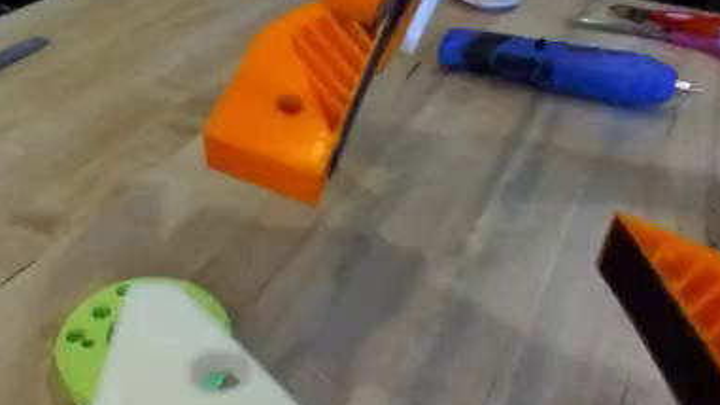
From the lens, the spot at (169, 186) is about 483 millimeters away.
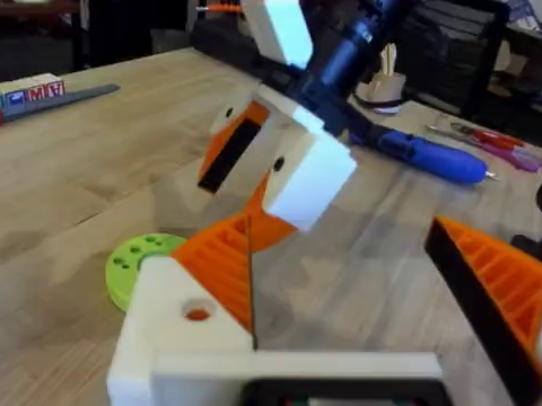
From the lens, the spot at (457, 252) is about 151 millimeters away.
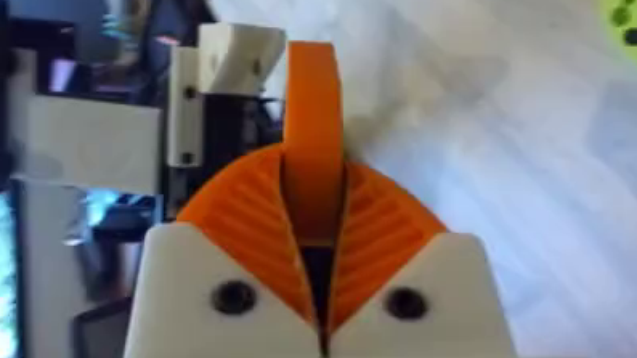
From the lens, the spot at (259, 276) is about 154 millimeters away.
